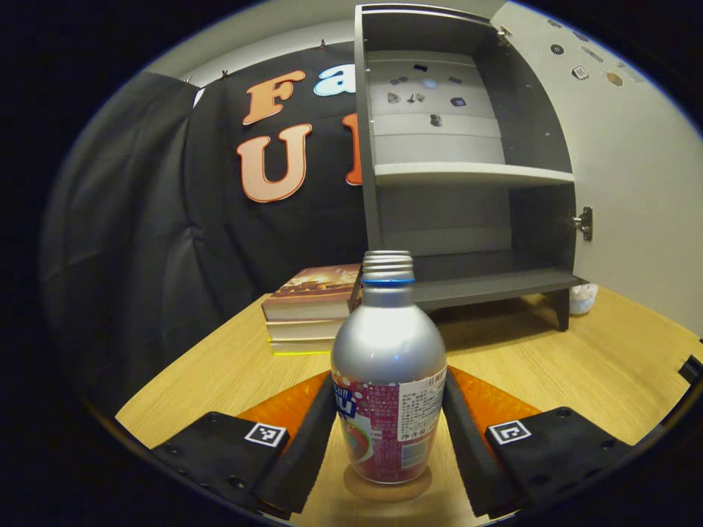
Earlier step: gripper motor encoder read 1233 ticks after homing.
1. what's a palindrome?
It's a word or phrase that reads the same forwards and backwards, like "level".
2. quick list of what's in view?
Bottle, gripper fingers, books, open cabinet, wall letters, black curtain, table
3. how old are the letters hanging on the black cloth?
Can't tell their age from a photo.
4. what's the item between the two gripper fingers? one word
Bottle
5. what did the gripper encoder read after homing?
1233 ticks
6. farther from camera: the silver bottle at 389,366 than point 243,381? (yes/no)
no
